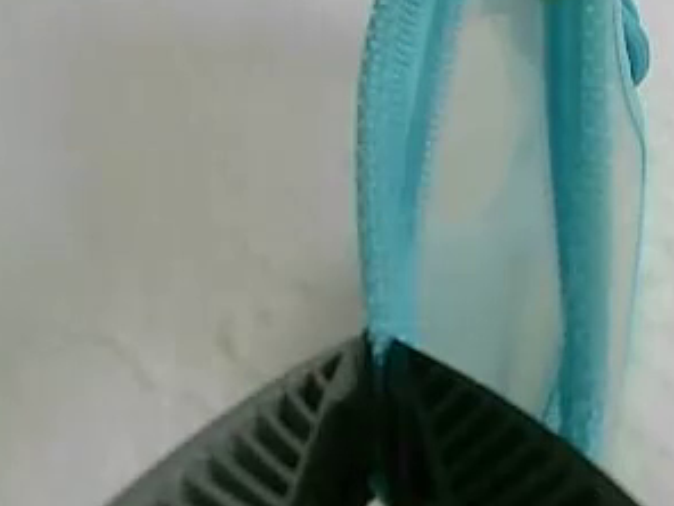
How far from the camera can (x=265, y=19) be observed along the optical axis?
1.094ft

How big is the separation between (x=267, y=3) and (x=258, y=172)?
56 mm

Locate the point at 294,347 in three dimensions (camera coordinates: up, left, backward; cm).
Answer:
(-2.9, 1.3, -32.5)

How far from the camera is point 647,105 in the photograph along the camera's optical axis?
0.31m

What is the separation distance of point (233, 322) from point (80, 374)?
0.05m

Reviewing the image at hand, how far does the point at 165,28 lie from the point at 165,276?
82 mm

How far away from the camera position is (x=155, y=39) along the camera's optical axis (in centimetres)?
34.2

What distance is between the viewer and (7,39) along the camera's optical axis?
0.35 metres

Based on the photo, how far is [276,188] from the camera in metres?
0.33

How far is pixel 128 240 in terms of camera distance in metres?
0.34

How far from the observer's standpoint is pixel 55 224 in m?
0.35

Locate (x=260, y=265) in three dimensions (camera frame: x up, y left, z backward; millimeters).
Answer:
(-4, 24, -330)

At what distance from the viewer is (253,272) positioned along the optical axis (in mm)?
330

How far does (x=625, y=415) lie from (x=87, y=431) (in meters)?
0.17

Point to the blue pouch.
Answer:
[502, 176]
